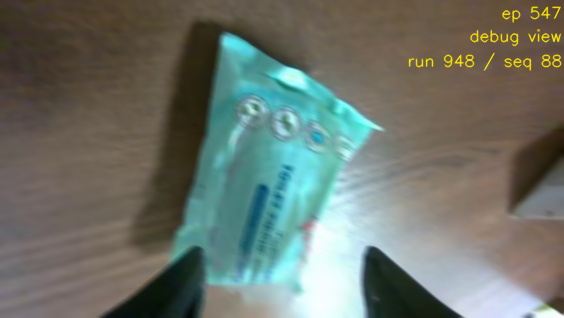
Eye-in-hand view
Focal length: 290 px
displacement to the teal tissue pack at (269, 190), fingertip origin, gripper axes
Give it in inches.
left by 0.2 inches; up by 0.3 inches; forward by 1.4 inches
